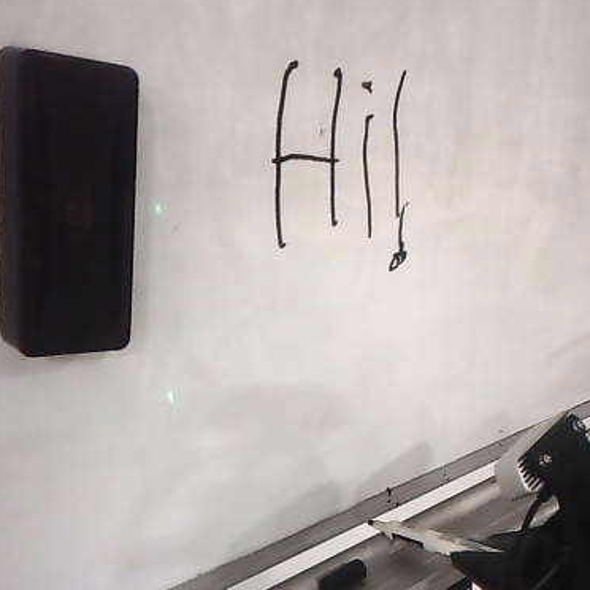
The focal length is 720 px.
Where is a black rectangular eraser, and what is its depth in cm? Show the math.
Pixel: (65, 108)
Edges: (67, 56), (67, 352)
Apparent span = 352 - 56 = 296 px
True span ≈ 12.3 cm
Distance = focal length * true span / apparent span = 720 * 12.3 / 296 = 29.9 cm
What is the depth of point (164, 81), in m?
0.336
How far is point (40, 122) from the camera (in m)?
0.288
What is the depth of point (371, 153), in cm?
43.2
